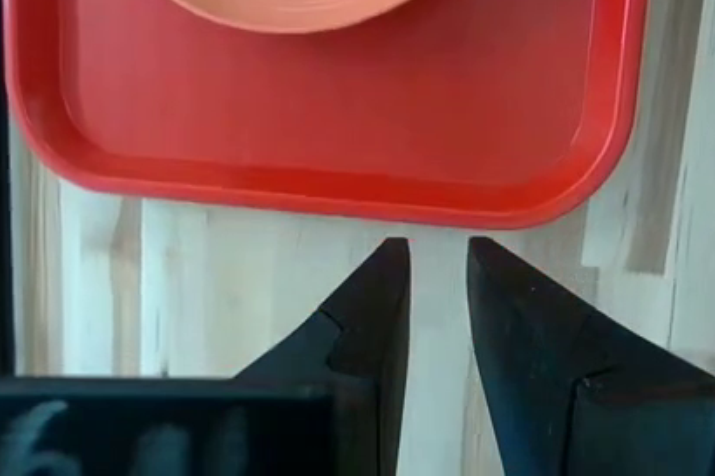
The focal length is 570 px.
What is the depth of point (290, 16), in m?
0.291
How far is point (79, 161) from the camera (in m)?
0.337
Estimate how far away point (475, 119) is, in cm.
31.1
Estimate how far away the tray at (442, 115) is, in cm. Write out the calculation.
Actual size: about 35.4 cm
Opposite edges: (6, 38), (640, 38)
Apparent size = 640 - 6 = 634 px
Depth = focal length * actual size / apparent size = 570 * 35.4 / 634 = 31.8 cm
